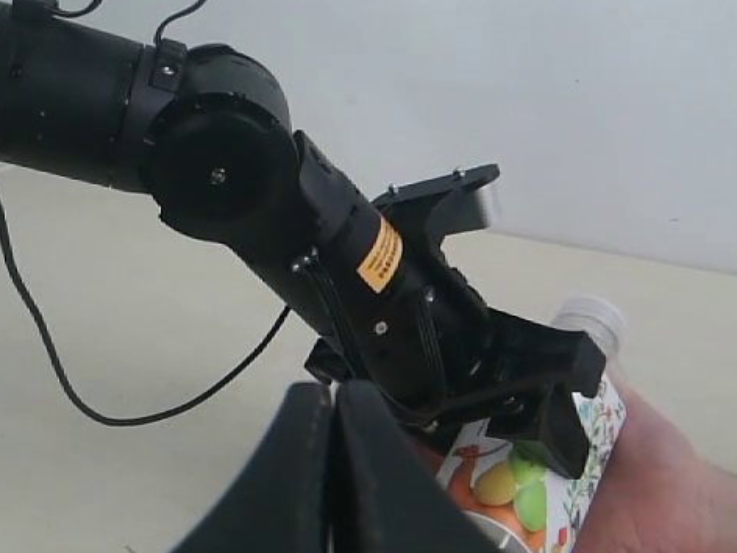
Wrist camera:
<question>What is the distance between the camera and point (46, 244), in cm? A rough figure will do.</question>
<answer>About 82 centimetres</answer>
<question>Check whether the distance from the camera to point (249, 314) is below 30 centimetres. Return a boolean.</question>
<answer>False</answer>
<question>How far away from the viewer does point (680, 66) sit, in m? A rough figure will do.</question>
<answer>About 0.65 metres</answer>
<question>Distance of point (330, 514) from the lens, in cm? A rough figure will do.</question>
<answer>About 10 centimetres</answer>
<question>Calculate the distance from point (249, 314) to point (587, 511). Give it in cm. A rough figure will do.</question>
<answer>About 37 centimetres</answer>
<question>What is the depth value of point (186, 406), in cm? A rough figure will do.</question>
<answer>About 56 centimetres</answer>
